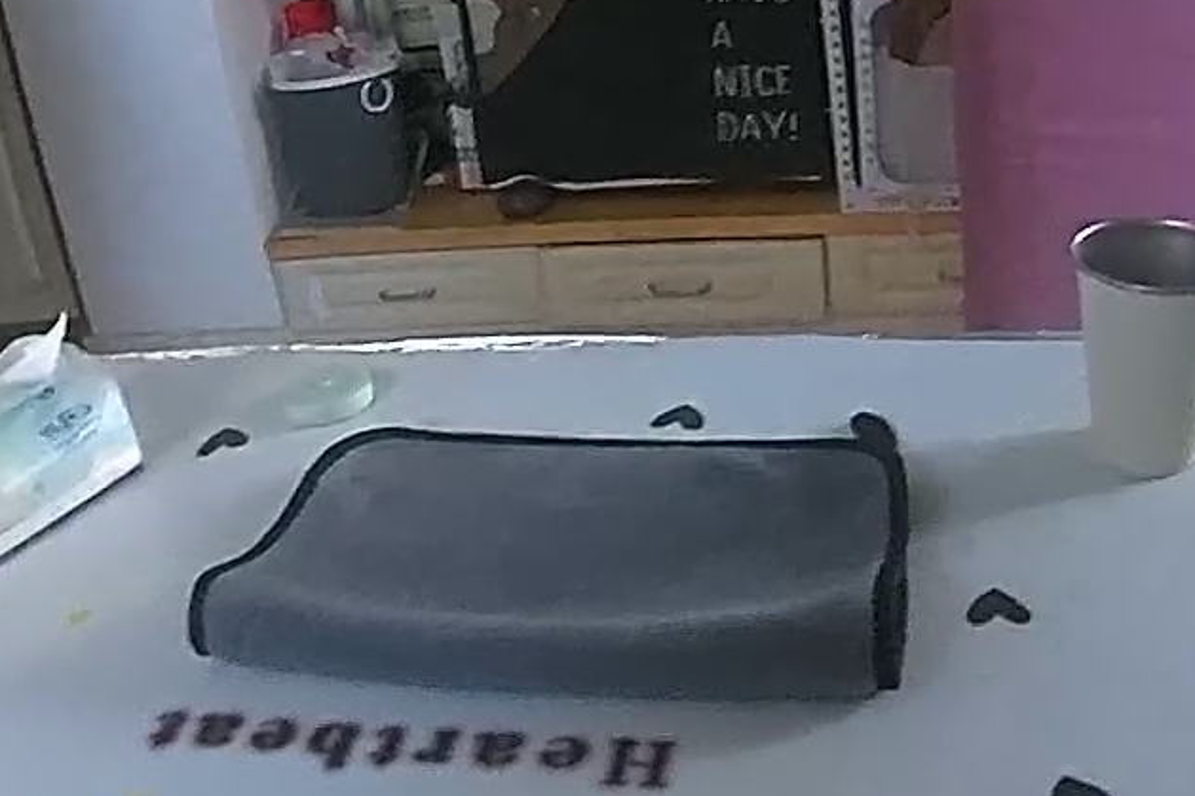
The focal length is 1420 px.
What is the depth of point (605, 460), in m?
0.694
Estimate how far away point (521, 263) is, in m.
2.397
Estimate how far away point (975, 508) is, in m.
0.626
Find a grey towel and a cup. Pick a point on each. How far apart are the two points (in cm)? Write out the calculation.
Grey towel: pixel (424, 557), depth: about 63.8 cm
Cup: pixel (1152, 284), depth: about 62.0 cm
Offset across the image: about 36.8 cm
Depth offset = 63.8 - 62.0 = 1.8 cm
Distance = sqrt(offset across the image^2 + depth offset^2) = sqrt(36.8^2 + 1.8^2) = 36.8 cm
